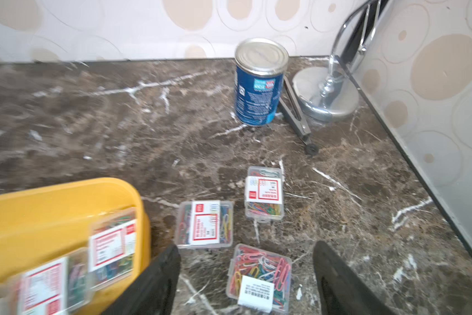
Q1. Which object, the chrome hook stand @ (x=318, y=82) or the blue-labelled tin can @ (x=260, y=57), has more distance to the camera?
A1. The chrome hook stand is the farther one.

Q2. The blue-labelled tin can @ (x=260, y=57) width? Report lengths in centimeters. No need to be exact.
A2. About 8 centimeters, judging by the image.

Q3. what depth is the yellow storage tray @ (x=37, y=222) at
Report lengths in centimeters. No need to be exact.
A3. Its depth is about 23 centimeters.

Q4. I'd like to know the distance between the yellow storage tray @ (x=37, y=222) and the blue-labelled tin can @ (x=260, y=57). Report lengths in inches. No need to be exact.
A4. About 14 inches apart.

